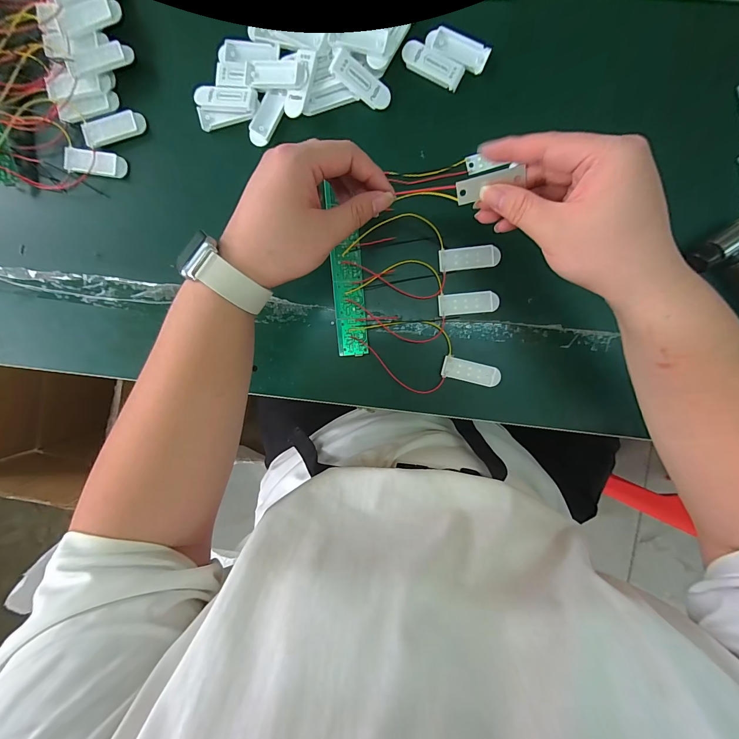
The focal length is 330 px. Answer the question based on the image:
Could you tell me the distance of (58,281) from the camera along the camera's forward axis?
34.5cm

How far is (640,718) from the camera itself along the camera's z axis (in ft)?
0.505

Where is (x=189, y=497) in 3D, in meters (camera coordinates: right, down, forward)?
(-0.128, 0.091, 0.237)

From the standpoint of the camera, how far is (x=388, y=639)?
166mm

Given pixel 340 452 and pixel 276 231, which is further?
pixel 340 452

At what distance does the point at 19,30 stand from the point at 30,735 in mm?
523

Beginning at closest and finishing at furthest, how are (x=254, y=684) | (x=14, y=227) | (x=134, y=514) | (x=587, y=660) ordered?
1. (x=254, y=684)
2. (x=587, y=660)
3. (x=134, y=514)
4. (x=14, y=227)

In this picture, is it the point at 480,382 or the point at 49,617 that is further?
the point at 480,382

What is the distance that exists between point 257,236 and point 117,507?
0.197 meters

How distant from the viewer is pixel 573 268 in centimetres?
21.9

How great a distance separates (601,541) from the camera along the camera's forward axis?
1188mm

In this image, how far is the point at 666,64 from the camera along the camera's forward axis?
0.295m

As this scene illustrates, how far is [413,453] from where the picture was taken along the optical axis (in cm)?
32.8

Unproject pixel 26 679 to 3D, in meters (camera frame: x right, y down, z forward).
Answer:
(-0.163, 0.147, 0.158)

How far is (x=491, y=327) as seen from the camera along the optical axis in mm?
329

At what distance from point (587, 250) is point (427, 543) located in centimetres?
21.6

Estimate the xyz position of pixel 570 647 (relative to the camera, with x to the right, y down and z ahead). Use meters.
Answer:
(0.108, 0.149, 0.179)

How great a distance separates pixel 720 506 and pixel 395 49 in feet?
1.484

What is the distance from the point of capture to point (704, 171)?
0.302 metres

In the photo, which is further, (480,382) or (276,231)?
(480,382)

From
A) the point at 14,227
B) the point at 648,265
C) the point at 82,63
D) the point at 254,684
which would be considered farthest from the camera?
the point at 14,227

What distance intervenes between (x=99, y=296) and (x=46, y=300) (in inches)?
2.17

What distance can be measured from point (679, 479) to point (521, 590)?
161 millimetres
